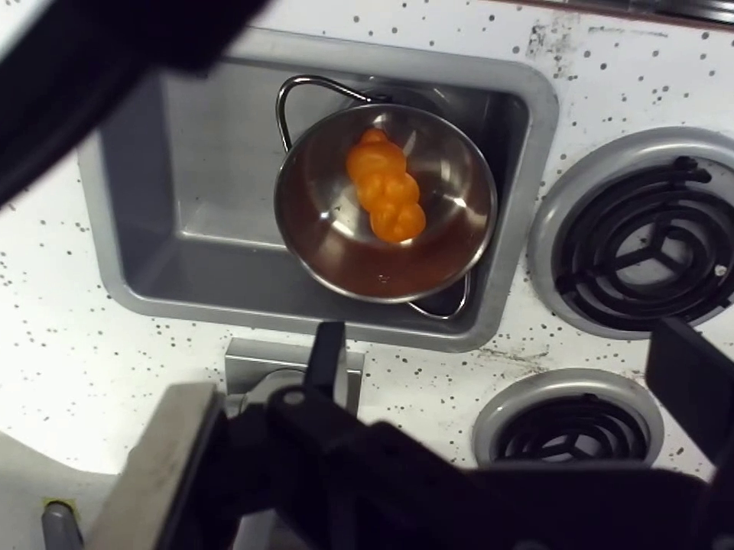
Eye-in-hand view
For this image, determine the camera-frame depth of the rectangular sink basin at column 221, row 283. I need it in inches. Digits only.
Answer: 15.3
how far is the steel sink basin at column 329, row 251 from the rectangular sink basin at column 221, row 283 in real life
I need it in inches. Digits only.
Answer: 3.2
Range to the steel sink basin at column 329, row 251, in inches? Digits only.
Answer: 14.2
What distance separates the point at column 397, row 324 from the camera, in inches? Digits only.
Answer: 14.2
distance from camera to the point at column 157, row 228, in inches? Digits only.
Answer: 15.5
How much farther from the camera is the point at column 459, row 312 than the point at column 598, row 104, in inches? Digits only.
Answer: 3.4
